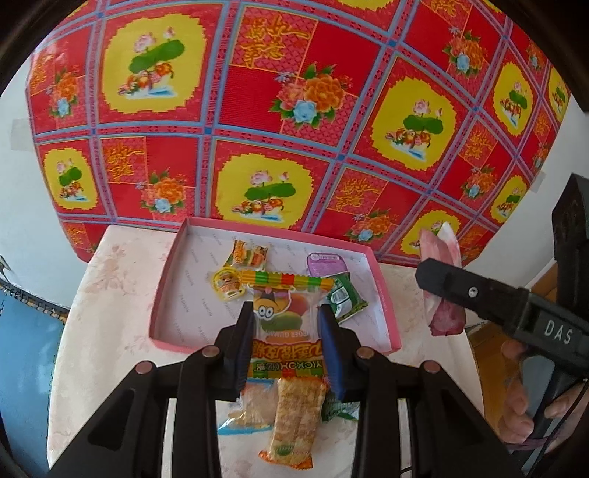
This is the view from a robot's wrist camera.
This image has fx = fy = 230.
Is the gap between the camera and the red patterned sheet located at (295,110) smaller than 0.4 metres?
yes
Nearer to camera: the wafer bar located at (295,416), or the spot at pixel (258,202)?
wafer bar located at (295,416)
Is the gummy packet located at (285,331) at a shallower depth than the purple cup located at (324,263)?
yes
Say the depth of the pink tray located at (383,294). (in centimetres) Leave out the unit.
28.9
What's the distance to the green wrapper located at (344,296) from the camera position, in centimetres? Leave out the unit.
25.7
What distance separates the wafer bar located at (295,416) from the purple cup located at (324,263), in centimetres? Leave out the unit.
20.1
